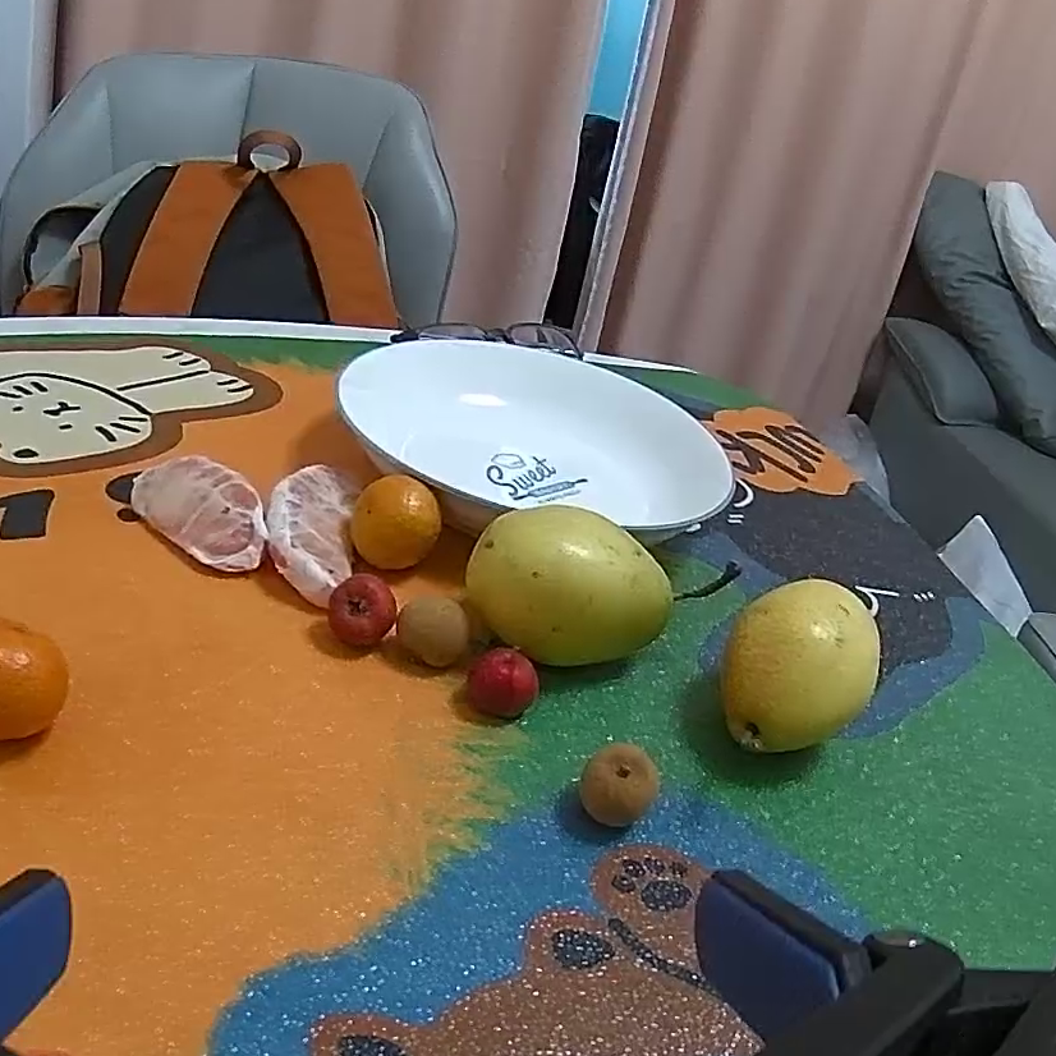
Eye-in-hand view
Would it be wrong to deny that the brown kiwi-like fruit at (432, 629) is to the right of the small brown longan at (618, 785), from the camera's perspective?
=> no
If the lone orange at (4, 676) swapped spots with whatever lies at the centre of the frame, would the lone orange at (4, 676) head right or left?
=> right
Which direction should the brown kiwi-like fruit at (432, 629) be nudged, left or right, to bring it sideways toward the small brown longan at (618, 785) in the picture?
=> right
